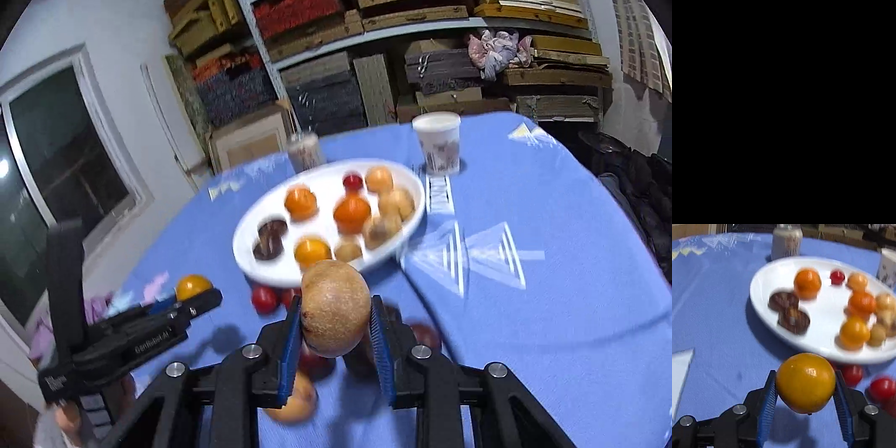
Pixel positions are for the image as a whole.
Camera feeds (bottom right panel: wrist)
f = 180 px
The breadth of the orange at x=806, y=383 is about 4 centimetres.
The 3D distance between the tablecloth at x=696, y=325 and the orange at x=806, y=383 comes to 20 centimetres.
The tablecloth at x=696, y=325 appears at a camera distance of 22 centimetres.
